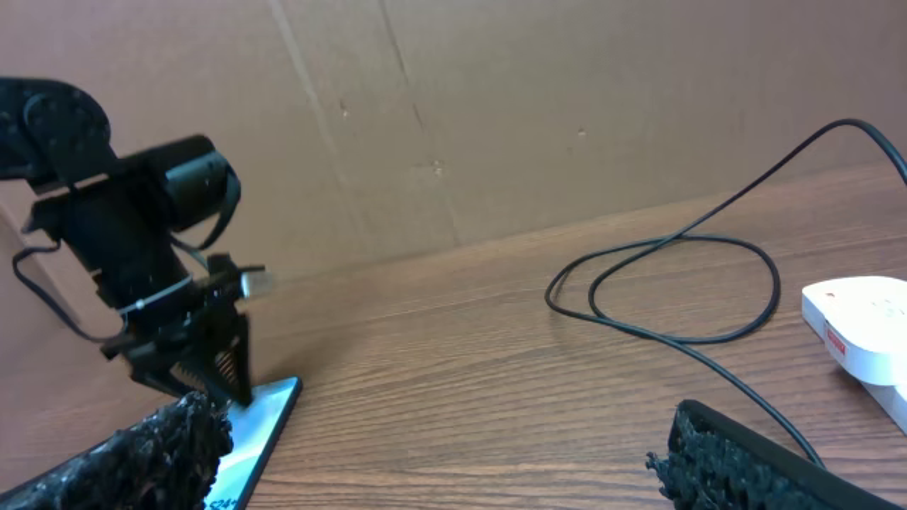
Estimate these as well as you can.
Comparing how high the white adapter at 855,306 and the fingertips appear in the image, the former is higher.
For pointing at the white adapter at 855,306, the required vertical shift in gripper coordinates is down.
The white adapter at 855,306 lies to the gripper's right.
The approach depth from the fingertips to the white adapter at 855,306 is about 0.176 m.
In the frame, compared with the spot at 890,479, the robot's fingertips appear higher.
